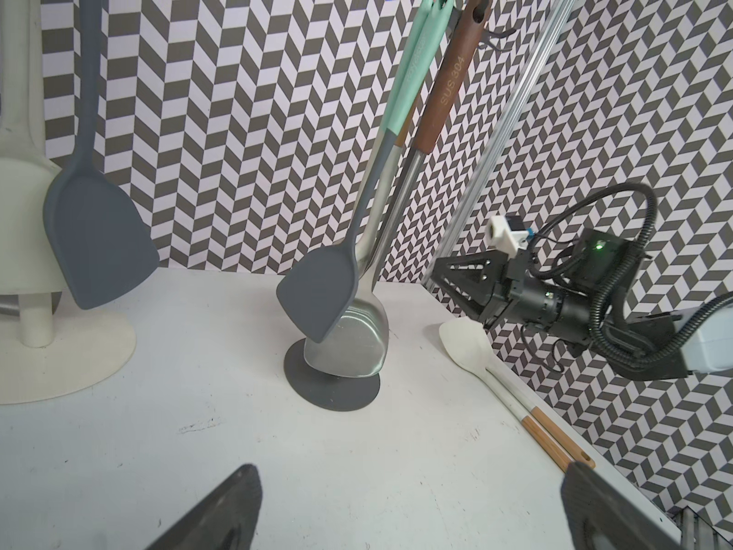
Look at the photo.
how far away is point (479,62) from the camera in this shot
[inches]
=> Roughly 25.5 in
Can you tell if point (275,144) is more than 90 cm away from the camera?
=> No
